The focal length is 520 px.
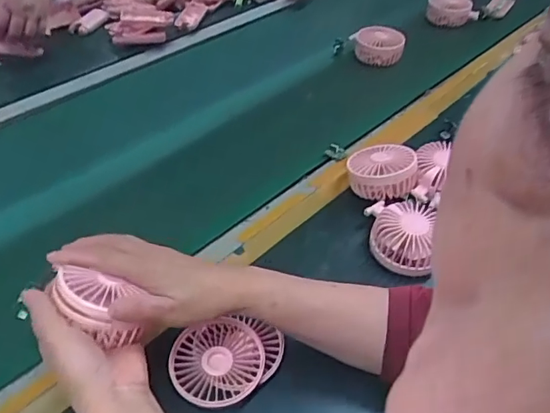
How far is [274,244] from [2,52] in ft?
2.126

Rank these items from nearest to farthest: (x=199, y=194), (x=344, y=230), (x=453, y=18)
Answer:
1. (x=344, y=230)
2. (x=199, y=194)
3. (x=453, y=18)

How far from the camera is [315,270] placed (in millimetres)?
611

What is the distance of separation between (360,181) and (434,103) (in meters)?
0.295

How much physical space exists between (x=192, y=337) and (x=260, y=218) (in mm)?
187

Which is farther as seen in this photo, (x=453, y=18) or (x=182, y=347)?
(x=453, y=18)

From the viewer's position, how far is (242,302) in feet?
1.493

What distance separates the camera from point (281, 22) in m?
1.092

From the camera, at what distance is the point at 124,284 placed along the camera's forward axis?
1.449ft

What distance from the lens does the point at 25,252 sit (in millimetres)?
622

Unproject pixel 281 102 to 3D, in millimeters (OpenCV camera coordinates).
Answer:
(10, -162, 813)

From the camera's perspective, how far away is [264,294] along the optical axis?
460 millimetres

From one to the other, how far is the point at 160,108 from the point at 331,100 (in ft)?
1.289

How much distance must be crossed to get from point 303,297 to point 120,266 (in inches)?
6.41

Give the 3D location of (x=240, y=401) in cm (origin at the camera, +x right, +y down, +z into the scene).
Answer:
(-3.2, 17.6, 47.4)

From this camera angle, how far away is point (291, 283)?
0.481 m

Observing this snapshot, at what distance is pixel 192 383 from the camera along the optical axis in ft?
1.590

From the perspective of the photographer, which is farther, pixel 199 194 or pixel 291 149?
pixel 291 149

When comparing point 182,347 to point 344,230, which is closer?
point 182,347

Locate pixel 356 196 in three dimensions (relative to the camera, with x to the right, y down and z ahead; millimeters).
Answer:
(108, -14, 691)

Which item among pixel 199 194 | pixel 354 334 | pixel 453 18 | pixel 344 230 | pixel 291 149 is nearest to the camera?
pixel 354 334

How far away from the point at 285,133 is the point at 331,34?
0.470 metres

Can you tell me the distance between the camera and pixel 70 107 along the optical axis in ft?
2.865
